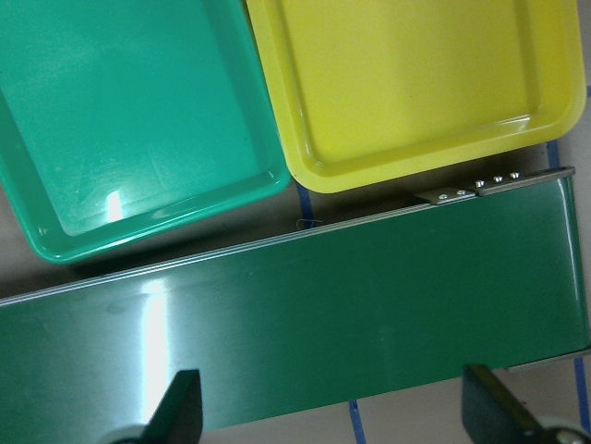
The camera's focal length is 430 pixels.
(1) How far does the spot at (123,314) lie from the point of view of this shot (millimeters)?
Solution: ~350 mm
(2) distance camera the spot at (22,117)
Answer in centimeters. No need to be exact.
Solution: ~38 cm
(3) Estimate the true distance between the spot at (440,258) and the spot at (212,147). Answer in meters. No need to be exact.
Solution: ~0.22 m
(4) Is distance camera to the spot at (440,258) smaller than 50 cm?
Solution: Yes
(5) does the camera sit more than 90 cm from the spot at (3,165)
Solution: No
